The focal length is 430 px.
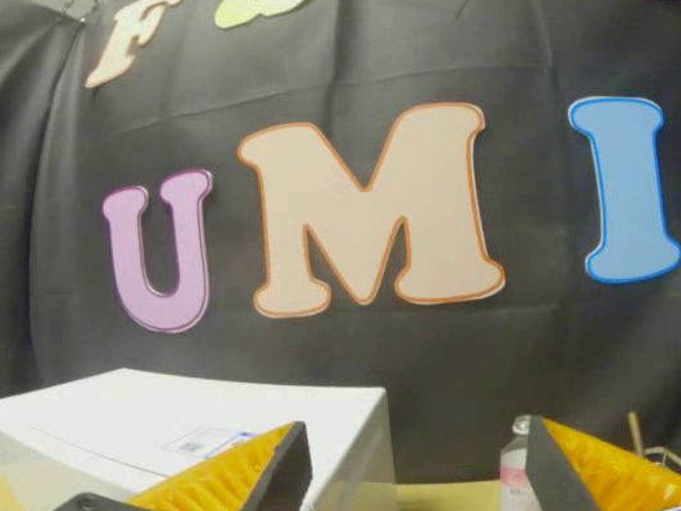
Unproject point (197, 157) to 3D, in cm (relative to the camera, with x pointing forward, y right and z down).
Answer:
(67.7, -25.3, -18.8)

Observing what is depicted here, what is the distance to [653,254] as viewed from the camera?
464 millimetres

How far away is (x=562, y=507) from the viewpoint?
0.088 m

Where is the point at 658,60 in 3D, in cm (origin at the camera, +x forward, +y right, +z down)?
(46.0, 50.0, -37.2)

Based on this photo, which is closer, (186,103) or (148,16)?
(186,103)

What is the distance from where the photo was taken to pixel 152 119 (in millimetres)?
732

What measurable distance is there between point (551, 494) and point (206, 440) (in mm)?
297

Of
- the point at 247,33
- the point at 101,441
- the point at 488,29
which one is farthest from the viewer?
the point at 247,33

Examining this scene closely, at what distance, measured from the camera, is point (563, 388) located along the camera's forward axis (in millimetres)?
500

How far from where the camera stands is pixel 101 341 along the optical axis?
754 mm

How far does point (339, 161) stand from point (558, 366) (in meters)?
0.457

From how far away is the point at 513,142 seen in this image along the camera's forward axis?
523mm

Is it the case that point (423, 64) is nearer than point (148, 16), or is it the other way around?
point (423, 64)

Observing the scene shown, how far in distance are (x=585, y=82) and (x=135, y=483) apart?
75.3 cm

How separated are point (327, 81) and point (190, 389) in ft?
1.788

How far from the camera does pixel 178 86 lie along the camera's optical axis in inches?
28.38

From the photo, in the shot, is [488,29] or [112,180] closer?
[488,29]

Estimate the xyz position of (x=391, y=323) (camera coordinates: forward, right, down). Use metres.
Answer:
(0.565, 0.068, 0.107)

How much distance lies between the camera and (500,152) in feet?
1.731

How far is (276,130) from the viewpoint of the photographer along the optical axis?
0.624m

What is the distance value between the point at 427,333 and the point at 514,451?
218mm

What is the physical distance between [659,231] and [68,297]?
3.712 feet

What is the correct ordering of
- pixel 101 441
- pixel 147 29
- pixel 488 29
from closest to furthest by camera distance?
pixel 101 441, pixel 488 29, pixel 147 29
